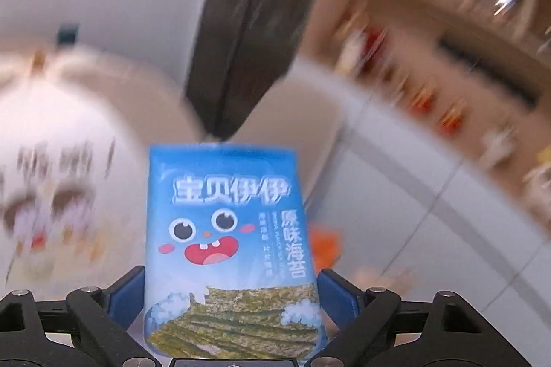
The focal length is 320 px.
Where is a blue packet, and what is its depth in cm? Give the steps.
Location: (230, 288)
Edges: (146, 250), (310, 253)
Size in pixels = √((310 - 146)² + (253 - 250)²) = 164 px
True size ≈ 7.1 cm
Depth = focal length · true size / size in pixels = 320 · 7.1 / 164 = 13.9 cm
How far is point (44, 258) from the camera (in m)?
0.332
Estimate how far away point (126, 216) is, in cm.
39.0
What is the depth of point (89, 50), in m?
1.602
